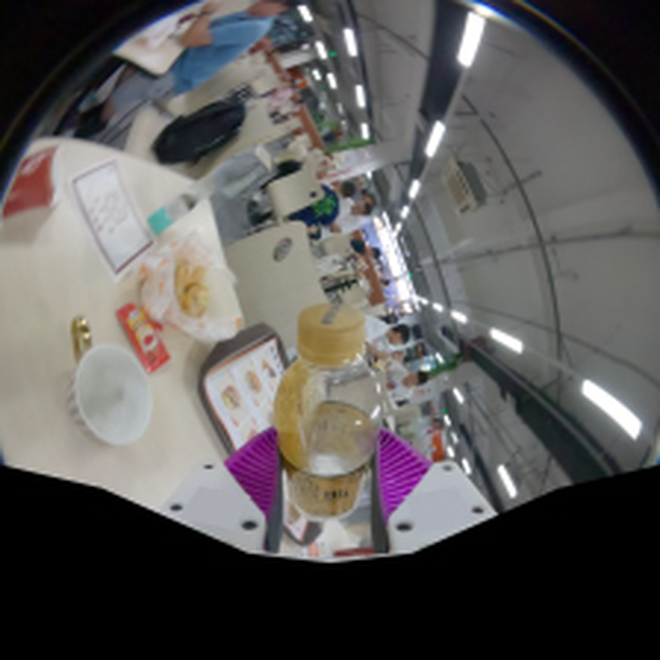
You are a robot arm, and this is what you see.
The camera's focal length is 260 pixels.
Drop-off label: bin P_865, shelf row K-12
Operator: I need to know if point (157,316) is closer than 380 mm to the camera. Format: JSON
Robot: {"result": true}
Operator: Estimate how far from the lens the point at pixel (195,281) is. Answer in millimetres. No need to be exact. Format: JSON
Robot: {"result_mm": 319}
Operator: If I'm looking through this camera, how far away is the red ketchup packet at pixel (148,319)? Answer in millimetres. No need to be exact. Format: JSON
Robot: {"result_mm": 253}
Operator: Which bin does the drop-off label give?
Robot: P_865
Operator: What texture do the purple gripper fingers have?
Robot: Parallel ridges
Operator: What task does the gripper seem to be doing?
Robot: Picking up or moving a bottle
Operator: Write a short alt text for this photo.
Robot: A gripper with purple fingers holds a yellow-capped bottle beside a table of food in a busy dining hall.
